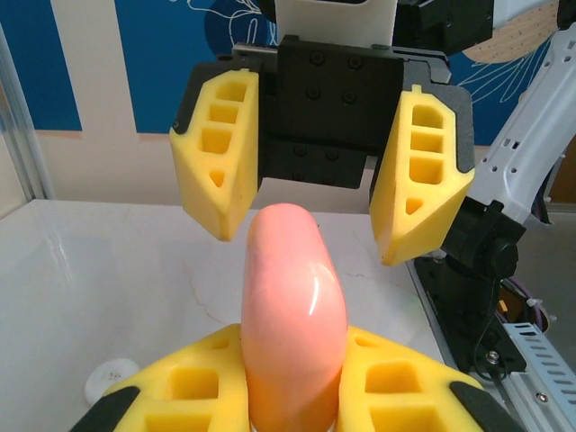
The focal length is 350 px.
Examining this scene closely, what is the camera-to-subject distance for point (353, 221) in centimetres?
65.4

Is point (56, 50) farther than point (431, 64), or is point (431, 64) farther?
point (56, 50)

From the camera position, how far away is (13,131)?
0.68m

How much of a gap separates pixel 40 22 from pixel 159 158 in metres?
0.30

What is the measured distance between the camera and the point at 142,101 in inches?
26.41

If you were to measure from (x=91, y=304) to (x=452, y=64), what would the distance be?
676mm

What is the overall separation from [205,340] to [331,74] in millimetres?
117

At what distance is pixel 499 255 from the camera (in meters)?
0.36

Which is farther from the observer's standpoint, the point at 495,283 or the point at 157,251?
the point at 157,251

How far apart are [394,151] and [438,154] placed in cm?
1.4

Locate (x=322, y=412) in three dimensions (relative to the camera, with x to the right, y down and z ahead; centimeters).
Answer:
(0.7, 4.0, 7.0)

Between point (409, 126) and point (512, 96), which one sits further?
point (512, 96)

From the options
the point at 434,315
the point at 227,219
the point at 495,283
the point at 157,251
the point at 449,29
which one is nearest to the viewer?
the point at 227,219

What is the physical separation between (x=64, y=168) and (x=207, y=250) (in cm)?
42.0

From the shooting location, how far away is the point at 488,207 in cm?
35.8

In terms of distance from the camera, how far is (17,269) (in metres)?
0.51

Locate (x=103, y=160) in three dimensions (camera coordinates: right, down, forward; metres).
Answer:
(-0.385, -0.111, 0.728)

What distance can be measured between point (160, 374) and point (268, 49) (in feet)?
0.48

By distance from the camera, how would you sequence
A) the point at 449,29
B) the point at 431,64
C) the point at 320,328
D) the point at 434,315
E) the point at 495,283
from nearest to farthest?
the point at 320,328, the point at 431,64, the point at 449,29, the point at 495,283, the point at 434,315

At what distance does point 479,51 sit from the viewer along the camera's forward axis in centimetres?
60.1

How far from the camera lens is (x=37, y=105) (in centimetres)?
68.5

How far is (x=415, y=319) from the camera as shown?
0.43 m

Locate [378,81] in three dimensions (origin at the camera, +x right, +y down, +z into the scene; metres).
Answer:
(0.037, -0.055, 0.148)
